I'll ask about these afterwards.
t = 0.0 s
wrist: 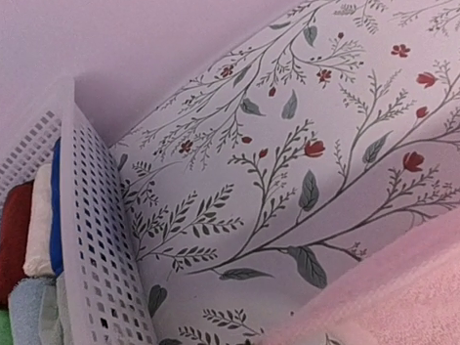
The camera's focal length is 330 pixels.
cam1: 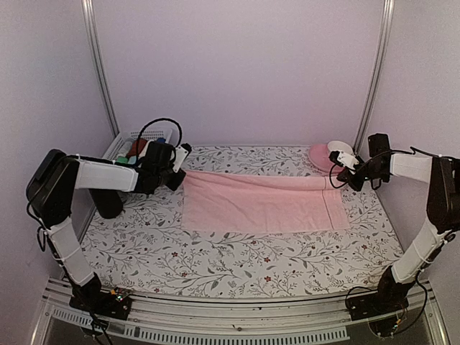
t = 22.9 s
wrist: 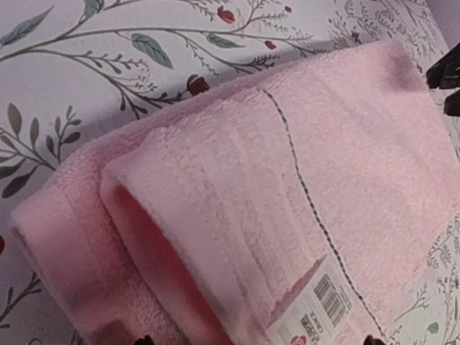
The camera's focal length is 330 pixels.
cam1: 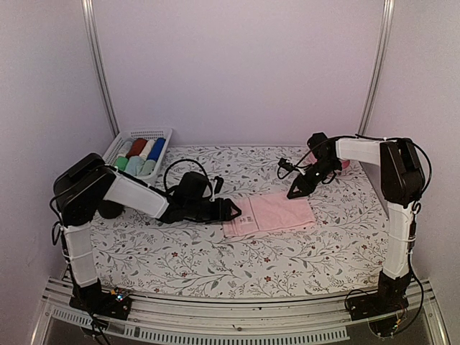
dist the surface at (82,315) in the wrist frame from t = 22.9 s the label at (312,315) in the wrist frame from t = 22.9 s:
88mm
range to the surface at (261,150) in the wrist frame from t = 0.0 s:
267mm
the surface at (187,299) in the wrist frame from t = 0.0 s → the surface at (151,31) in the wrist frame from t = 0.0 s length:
266mm
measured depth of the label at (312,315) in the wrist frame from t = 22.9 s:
123mm
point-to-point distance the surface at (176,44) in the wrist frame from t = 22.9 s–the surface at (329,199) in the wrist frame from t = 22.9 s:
100mm
